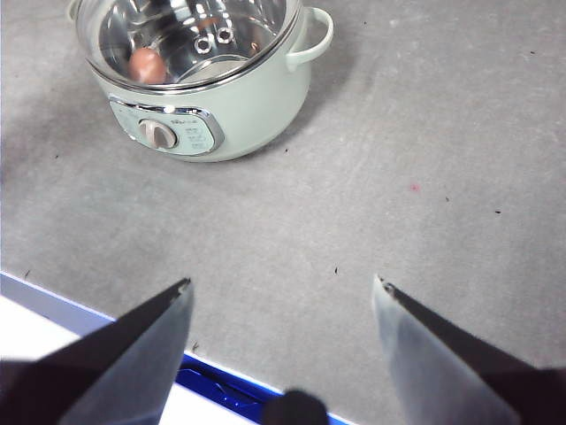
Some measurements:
The side offset from the fingertips to the pot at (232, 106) works out to 0.06 meters to the left.
Seen from the wrist camera, the pot sits off the gripper axis vertically, at 0.03 meters up.
In the pointing direction, the distance still to close between the jaws and the pot is 0.29 meters.
